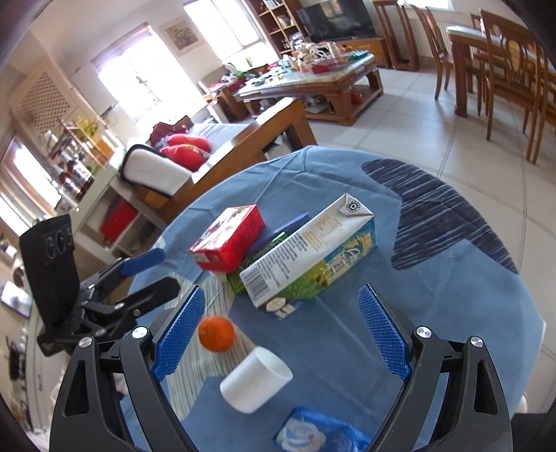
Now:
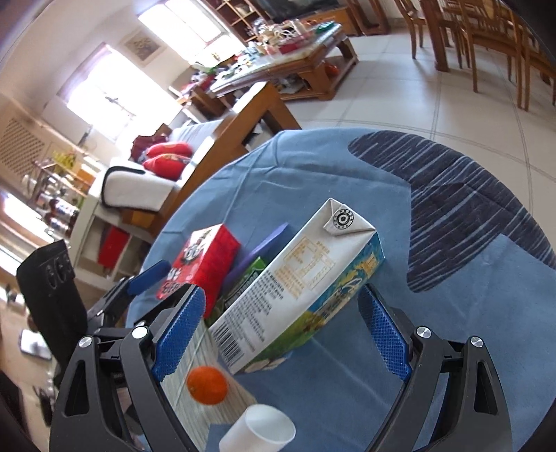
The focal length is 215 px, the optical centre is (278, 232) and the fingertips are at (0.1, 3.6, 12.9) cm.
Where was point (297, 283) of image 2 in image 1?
[318, 241]
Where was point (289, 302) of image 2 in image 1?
[311, 253]
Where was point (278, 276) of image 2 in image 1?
[304, 236]
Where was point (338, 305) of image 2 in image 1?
[341, 268]
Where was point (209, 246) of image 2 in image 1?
[245, 217]
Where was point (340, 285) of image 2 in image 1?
[346, 247]
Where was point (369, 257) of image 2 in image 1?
[367, 234]
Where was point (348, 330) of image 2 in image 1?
[344, 292]
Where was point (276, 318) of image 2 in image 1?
[300, 263]
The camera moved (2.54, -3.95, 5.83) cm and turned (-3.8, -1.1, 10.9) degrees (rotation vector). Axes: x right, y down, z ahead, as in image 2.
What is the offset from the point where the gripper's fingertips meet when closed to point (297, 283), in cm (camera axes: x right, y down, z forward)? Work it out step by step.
Same point in image 1: (318, 241)
Lens distortion: small
Without the rotation = (318, 241) rotated by (3.8, 1.1, -10.9) degrees = (322, 219)
Disparity in y = 219 − 283 = -64 px
Pixels from centre = 219 − 232 = -13 px
Depth = (focal length × move down − pixels from centre × move ahead) / disparity = (215 × (-3.95) − (-13) × 5.83) / (-64) = (-849.25 − (-75.79)) / (-64) = -773.46 / (-64) = 12.1 cm
Right of the camera = (x − centre x) × depth / focal length = (297 − 278) × 12.1 / 215 = 1.1 cm
Down from the camera = (y − centre y) × depth / focal length = (283 − 232) × 12.1 / 215 = 2.9 cm
From the fingertips = (right, down, depth) − fingertips = (1.1, 2.9, 12.1) − (0.1, 3.6, 12.9) = (1.0, -0.7, -0.8) cm
Between the fingers? yes
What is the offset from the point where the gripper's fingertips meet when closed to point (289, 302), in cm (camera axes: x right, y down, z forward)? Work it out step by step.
Same point in image 1: (311, 253)
Lens distortion: small
Without the rotation = (311, 253) rotated by (3.8, 1.1, -10.9) degrees = (317, 232)
Disparity in y = 232 − 302 = -70 px
Pixels from centre = 232 − 232 = 0 px
Depth = (focal length × move down − pixels from centre × move ahead) / disparity = (215 × (-3.95) − 0 × 5.83) / (-70) = (-849.25 − 0) / (-70) = -849.25 / (-70) = 12.1 cm
Right of the camera ≈ 0.6 cm
Down from the camera ≈ 4.1 cm
From the fingertips = (right, down, depth) − fingertips = (0.6, 4.1, 12.1) − (0.1, 3.6, 12.9) = (0.5, 0.5, -0.8) cm
Between the fingers? yes
